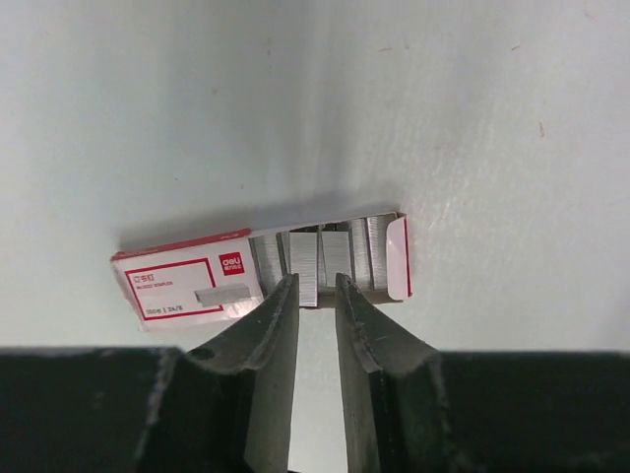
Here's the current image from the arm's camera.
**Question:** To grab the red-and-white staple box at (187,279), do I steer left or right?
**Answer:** left

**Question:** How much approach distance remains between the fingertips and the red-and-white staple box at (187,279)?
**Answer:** It's 1.4 centimeters.

